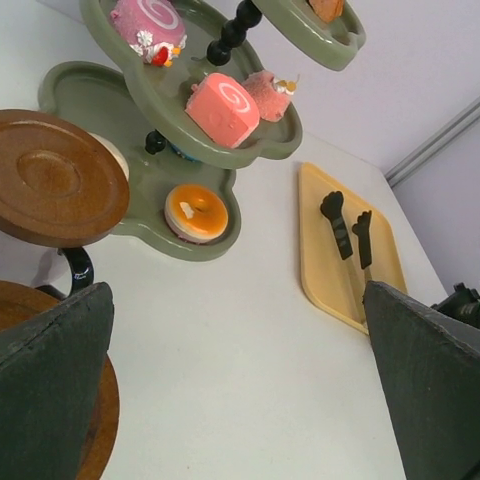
Distance from the jaw tips to the brown disc at x=39, y=175 along the approach axis?

About 131 mm, forward only.

Distance from the jaw tips to the olive-green three-tier stand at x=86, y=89 along the approach axis?

About 376 mm, forward only.

Which way is the olive-green three-tier stand from the gripper, left or right?

Confirmed: left.

Estimate how far the brown disc at x=39, y=175 sits to the left or right of the gripper tips.

131 mm left or so.

